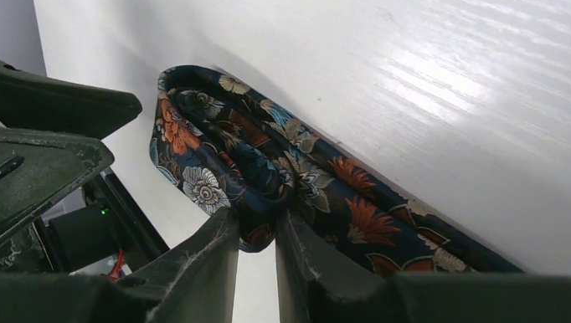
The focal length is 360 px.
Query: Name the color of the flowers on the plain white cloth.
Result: The cloth is dark with multicolored flowers.
Query: Compute the depth difference, the spot at pixel <305, 152> minus the spot at pixel <416, 221>.
Result: By about 0.030 m.
Query: The spot at pixel <129, 23> is how far from the camera?
Result: Estimated at 0.256 m.
Query: Estimate the camera's range to the fabric @ <304, 170>.
Result: 0.146 m, roughly.
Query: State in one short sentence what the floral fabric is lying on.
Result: The floral fabric is on a white tabletop.
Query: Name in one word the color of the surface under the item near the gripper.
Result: White
